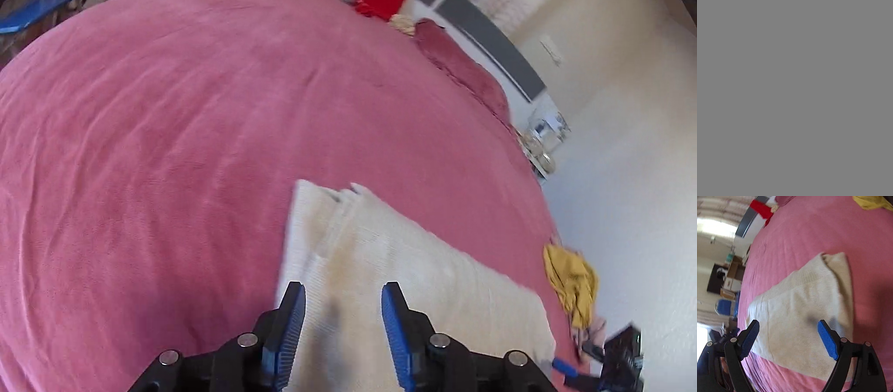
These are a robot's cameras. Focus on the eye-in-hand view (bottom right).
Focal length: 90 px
Relative to point (836, 346), point (719, 250) is further back by 157 centimeters.
Relative to point (857, 346), point (753, 233) is further back by 132 centimeters.
Relative to point (745, 237), point (714, 254) is further back by 27 centimeters.
The scene depth at point (746, 368) is 34 centimeters.
distance from point (745, 237) to point (836, 346) is roughly 208 centimeters
The distance from point (753, 233) to point (714, 254) is 150 centimeters.
